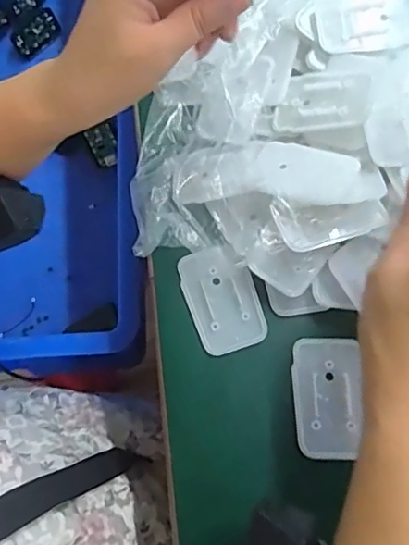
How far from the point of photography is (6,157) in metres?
0.319

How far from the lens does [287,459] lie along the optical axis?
34.0 centimetres

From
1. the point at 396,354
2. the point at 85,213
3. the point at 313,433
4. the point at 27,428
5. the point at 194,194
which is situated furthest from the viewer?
the point at 85,213

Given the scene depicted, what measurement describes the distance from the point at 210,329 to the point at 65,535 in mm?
152

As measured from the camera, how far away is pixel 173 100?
1.336ft

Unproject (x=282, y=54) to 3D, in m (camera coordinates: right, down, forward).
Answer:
(0.055, -0.155, 0.381)

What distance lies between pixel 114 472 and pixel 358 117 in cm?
29.8

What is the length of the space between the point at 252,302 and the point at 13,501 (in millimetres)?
189

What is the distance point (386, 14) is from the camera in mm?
368

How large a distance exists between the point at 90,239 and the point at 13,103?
0.347 m

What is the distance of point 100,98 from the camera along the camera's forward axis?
28.1 centimetres

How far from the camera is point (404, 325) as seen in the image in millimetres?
244

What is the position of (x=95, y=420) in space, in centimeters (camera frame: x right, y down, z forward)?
(-9.2, 12.4, 48.2)

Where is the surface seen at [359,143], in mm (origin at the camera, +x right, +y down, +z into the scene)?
(102, -85, 360)

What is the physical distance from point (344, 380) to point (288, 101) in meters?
0.190

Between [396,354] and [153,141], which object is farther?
[153,141]

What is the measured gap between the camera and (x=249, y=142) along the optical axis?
378mm

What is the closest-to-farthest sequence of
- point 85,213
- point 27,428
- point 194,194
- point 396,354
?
point 396,354 < point 194,194 < point 27,428 < point 85,213

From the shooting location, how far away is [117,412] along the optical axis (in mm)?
492

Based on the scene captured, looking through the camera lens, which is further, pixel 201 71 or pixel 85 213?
pixel 85 213

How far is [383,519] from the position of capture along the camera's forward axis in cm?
23.4

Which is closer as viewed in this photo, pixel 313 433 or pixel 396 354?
pixel 396 354

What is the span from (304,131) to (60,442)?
11.32 inches
